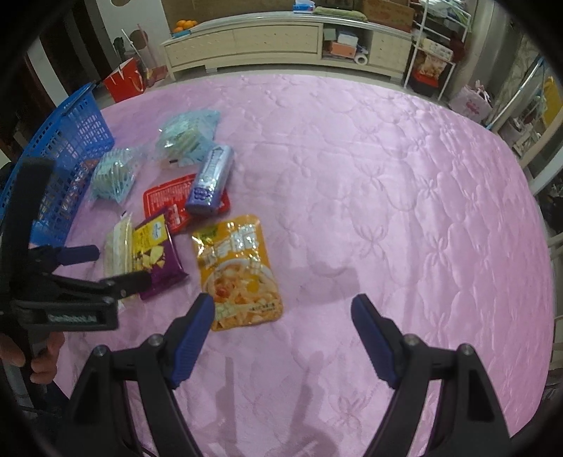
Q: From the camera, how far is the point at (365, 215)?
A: 17.9 cm
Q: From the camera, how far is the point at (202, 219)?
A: 18.1 cm
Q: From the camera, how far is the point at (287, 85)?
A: 27.2 cm
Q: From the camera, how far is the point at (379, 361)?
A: 7.2 cm
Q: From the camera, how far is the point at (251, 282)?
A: 15.7 cm
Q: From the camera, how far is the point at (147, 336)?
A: 14.4 cm
